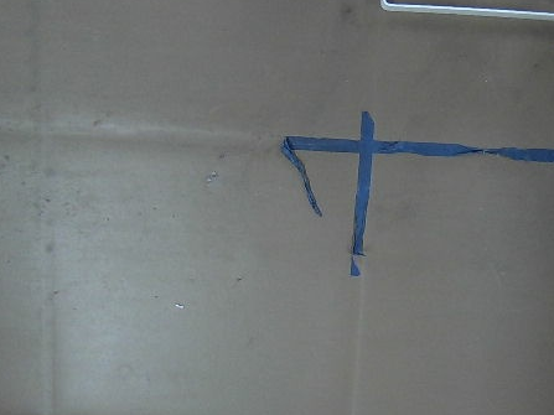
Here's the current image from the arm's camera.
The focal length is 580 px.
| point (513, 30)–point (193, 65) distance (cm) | 23.9 |
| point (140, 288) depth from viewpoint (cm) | 46.4 |
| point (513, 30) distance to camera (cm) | 42.5 |
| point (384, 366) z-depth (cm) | 45.7 |
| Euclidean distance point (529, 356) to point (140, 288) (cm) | 31.8 |
